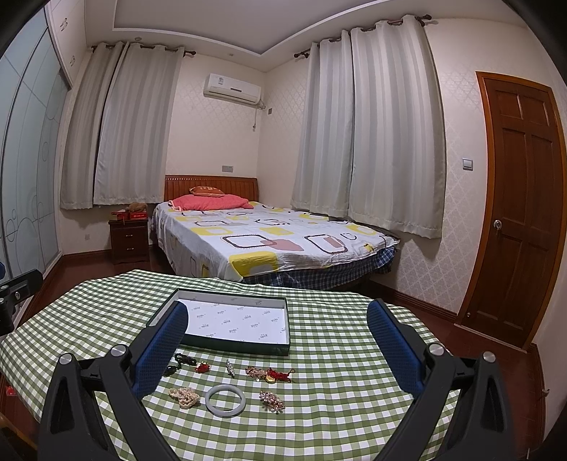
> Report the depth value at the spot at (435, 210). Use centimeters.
about 138.0 cm
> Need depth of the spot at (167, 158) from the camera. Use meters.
about 2.437 m
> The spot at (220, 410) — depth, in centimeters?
about 26.2 cm
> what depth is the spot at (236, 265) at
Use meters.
about 0.834 m
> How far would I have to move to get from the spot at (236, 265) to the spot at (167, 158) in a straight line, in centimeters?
about 231.2 cm
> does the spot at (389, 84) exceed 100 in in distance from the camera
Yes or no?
no
